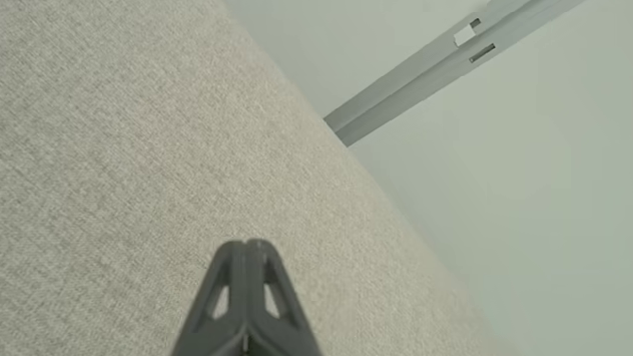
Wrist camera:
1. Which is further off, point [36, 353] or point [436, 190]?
point [436, 190]
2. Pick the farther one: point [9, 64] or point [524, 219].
point [524, 219]
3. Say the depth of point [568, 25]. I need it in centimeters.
68.7
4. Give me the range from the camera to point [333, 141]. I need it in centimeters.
42.9
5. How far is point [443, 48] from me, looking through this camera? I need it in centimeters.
71.0
